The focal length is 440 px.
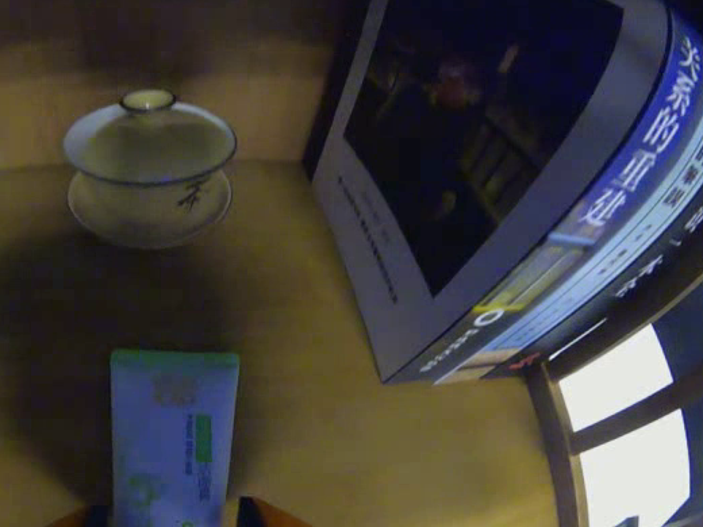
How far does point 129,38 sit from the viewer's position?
196 millimetres

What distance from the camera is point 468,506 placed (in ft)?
0.611

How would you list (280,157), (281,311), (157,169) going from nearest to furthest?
(157,169)
(281,311)
(280,157)

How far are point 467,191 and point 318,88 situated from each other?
15.5cm

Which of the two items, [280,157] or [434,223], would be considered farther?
[280,157]

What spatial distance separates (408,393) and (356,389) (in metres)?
0.029

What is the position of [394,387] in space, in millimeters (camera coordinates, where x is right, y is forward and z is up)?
(24, 214, -68)

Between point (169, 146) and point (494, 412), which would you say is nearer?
point (169, 146)

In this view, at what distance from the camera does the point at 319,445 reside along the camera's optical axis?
0.592 feet

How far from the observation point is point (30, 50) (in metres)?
0.173

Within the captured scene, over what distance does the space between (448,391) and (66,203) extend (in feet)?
0.819

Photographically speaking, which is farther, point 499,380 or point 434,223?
point 499,380

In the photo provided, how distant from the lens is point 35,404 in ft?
0.466

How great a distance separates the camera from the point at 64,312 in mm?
176

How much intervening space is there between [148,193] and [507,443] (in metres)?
0.234

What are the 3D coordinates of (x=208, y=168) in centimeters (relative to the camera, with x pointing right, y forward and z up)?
(-6.1, 19.1, 5.1)

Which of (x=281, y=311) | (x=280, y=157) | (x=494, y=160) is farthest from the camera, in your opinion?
(x=280, y=157)

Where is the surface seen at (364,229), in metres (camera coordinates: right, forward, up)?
(0.008, 0.235, 0.021)

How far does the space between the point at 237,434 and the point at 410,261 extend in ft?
0.373

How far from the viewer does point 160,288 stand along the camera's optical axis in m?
0.205

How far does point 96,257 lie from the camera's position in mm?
205

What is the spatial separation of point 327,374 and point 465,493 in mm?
100

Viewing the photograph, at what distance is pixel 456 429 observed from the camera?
211mm
